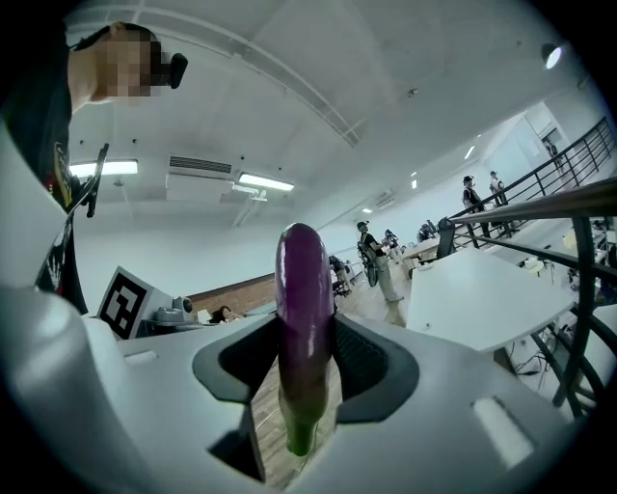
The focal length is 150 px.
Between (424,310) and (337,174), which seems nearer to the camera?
(424,310)

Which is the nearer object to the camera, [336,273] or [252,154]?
[252,154]

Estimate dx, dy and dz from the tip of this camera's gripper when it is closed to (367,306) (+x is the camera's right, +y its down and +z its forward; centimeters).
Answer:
(123.3, 121.8, 267.8)

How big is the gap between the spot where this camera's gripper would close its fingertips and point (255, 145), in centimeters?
287.8

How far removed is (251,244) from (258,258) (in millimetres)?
393

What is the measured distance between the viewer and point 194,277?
7.824 feet

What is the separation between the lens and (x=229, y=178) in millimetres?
2022

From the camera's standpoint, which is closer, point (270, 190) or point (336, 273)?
point (270, 190)

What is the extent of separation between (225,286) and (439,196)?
8523 millimetres

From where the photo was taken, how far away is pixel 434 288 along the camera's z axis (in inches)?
27.84

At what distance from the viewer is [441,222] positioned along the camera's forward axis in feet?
5.305

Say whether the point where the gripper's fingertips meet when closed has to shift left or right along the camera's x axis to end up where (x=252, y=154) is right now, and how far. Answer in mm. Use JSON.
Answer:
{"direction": "left", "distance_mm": 1032}

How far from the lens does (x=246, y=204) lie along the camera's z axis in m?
2.608

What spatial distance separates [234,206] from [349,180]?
2927 mm

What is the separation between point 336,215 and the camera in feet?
11.871

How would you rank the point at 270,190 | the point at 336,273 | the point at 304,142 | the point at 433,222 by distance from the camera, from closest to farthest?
the point at 304,142 < the point at 270,190 < the point at 336,273 < the point at 433,222

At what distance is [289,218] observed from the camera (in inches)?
184.74

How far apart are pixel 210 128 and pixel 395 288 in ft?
15.158

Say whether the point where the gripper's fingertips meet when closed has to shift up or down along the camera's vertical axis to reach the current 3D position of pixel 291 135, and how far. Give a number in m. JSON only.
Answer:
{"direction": "up", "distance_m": 2.041}

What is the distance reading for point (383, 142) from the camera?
2.556m

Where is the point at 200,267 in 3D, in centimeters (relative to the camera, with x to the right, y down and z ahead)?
(-219.6, 44.9, 251.7)

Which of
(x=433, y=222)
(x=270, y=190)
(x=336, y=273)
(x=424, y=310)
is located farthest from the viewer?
(x=433, y=222)

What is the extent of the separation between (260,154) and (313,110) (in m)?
1.220

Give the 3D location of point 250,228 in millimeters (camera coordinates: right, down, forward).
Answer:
(-1539, -453, 3636)

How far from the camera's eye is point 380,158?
2707 mm

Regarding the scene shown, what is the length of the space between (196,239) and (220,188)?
1.383 m

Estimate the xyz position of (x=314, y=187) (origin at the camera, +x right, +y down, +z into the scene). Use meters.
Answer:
(0.160, -1.605, 3.870)
